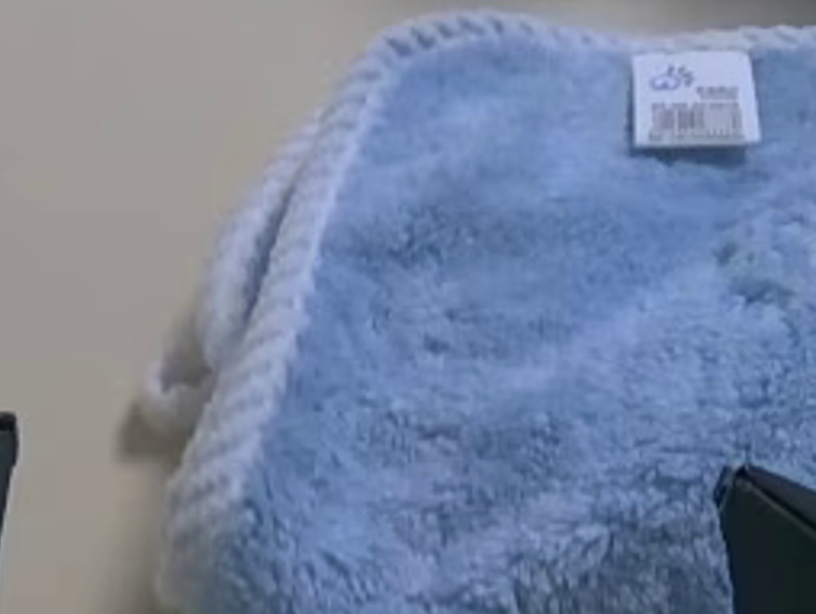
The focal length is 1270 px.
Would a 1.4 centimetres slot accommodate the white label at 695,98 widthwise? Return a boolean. false
